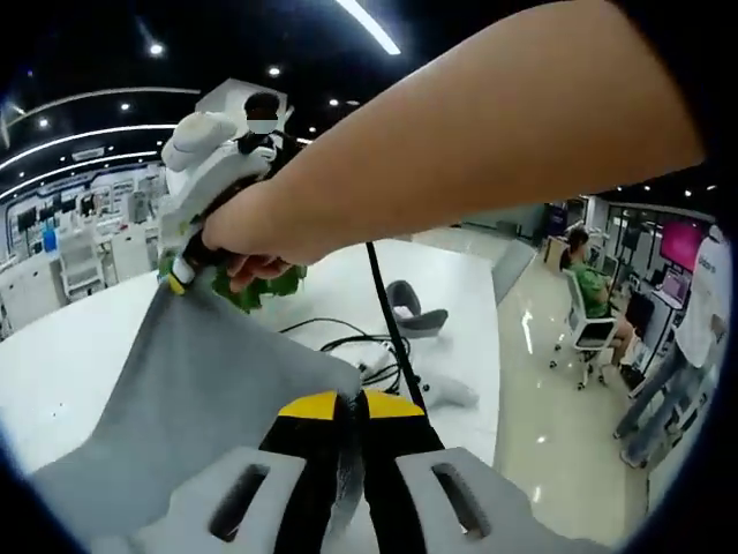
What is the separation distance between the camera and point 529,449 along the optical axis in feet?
3.060

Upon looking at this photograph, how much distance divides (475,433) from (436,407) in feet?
0.267

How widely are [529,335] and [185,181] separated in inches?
108.46

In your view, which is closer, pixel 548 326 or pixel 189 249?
pixel 189 249

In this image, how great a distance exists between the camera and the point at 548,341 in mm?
1940

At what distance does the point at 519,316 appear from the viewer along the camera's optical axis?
2424mm

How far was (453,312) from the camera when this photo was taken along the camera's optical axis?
2.215 ft

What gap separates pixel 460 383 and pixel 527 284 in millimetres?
3979

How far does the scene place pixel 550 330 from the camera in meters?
2.117

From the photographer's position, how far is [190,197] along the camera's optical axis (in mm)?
151

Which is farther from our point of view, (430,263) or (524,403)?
(524,403)

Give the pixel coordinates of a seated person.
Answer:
[589, 271]

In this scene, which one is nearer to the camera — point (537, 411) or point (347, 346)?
point (347, 346)

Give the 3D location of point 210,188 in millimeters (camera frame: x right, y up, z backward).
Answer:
(-119, 73, -155)

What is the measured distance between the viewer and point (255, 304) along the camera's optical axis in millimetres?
439

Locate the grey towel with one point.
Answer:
(196,381)

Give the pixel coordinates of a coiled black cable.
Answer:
(364, 346)

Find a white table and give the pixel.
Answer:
(68,346)

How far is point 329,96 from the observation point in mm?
3266

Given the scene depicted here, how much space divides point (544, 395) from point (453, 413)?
1690 millimetres

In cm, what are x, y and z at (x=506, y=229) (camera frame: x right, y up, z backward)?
(372.9, 135.0, -541.1)

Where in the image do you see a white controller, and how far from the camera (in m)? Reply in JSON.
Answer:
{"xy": [432, 389], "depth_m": 0.341}
